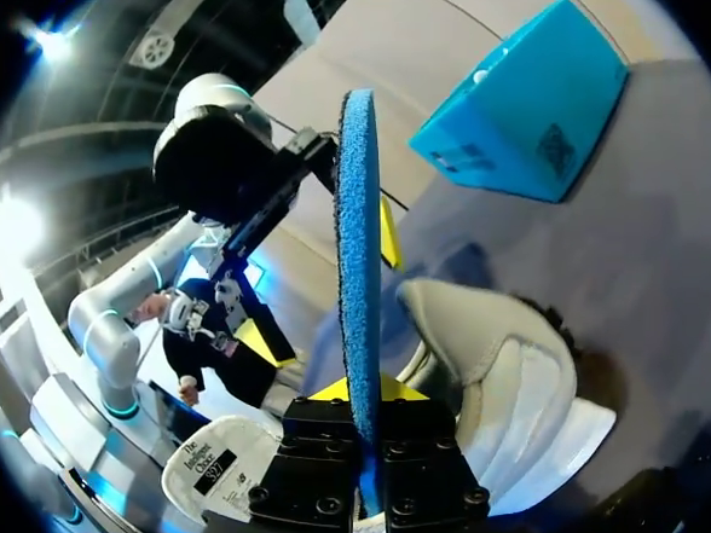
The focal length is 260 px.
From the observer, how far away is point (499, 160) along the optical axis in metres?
0.229

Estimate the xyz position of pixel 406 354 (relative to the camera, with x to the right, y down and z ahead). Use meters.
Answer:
(0.062, 0.108, 0.294)

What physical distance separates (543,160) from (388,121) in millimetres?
1498

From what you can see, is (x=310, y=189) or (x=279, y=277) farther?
(x=279, y=277)

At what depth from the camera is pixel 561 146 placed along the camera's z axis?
16.8cm

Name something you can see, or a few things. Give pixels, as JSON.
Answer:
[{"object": "shoe", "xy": [504, 388]}, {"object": "insole", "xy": [356, 261]}]

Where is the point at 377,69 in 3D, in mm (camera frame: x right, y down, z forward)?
(123, -1305, 1306)

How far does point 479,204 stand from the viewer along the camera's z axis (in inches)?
14.02

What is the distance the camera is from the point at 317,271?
2.086m

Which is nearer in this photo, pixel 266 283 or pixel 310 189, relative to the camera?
pixel 310 189

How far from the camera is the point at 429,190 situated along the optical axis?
0.692 metres

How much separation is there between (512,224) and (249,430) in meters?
0.313

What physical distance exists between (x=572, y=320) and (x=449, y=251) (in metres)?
0.247

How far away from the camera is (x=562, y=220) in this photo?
176 mm

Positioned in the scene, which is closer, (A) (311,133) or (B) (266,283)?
(A) (311,133)

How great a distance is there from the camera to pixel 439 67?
1200 mm

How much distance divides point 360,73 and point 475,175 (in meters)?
1.523

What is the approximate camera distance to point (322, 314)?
7.185 ft
